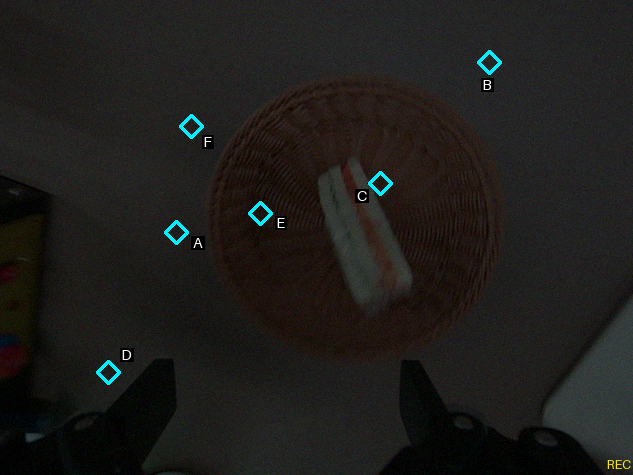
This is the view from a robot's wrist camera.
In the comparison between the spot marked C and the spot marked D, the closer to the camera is the spot marked C.
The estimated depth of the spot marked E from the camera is 0.429 m.
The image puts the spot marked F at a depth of 0.420 m.
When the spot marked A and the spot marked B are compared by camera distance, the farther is the spot marked A.
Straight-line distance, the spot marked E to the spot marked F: 0.121 m.
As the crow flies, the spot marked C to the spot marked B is 0.153 m.
